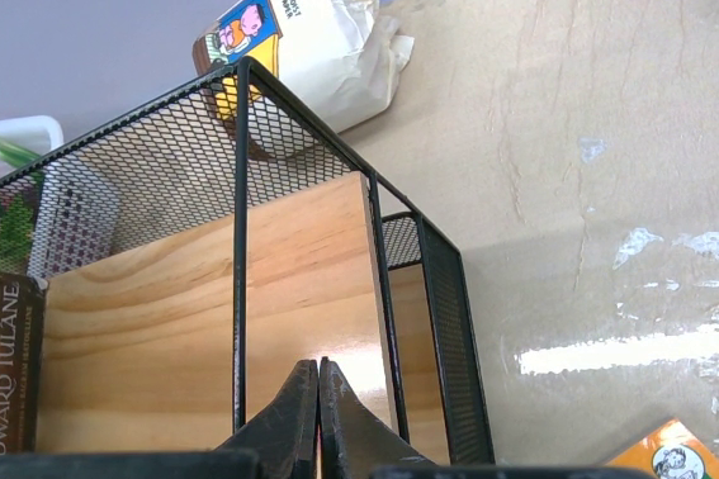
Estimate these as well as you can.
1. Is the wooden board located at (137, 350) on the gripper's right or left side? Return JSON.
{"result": "left"}
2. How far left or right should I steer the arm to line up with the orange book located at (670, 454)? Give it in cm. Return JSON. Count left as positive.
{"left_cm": -18.8}
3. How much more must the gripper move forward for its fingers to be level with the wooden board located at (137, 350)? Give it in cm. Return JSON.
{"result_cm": 7.2}
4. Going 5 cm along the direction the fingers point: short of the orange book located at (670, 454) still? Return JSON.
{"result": false}
